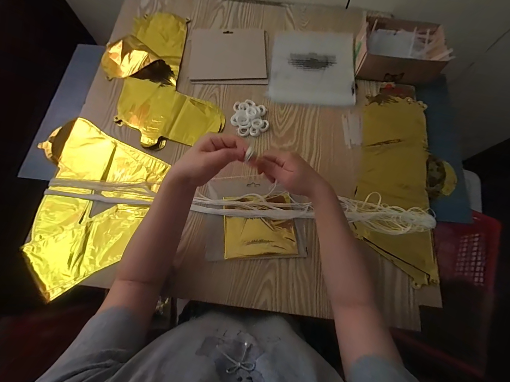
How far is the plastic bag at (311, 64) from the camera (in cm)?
58.0
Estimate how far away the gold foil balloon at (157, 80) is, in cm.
55.1
